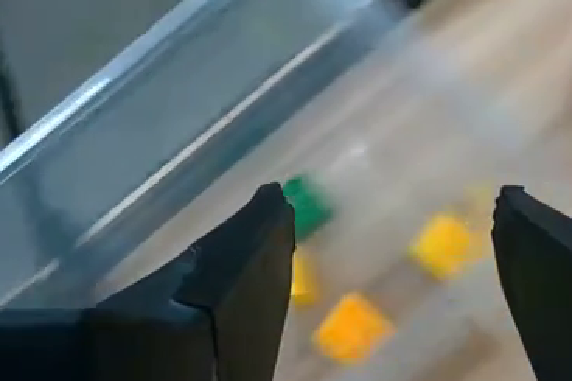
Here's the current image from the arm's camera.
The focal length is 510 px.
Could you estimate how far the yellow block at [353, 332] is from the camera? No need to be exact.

Approximately 28 cm.

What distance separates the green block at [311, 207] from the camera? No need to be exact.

32 cm or so.

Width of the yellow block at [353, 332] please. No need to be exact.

Something like 4 cm.

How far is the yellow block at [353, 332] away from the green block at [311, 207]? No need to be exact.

Around 8 cm, point to point.

